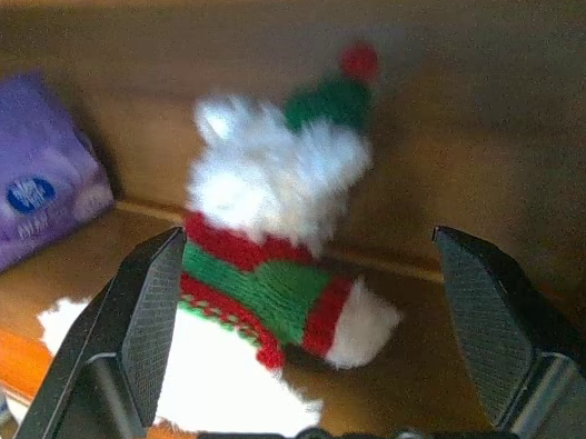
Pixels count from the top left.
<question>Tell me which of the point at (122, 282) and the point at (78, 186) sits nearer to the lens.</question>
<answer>The point at (122, 282).</answer>
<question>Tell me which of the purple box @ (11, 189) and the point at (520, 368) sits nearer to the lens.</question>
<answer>The point at (520, 368).</answer>
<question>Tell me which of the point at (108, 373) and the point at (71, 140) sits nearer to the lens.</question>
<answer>The point at (108, 373).</answer>
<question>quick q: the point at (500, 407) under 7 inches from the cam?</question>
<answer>Yes.</answer>
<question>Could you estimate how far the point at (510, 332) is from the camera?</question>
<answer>3.1 inches.</answer>
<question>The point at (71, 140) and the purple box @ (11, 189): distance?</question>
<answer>2.2 inches.</answer>
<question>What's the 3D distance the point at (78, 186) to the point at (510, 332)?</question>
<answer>12.5 inches.</answer>
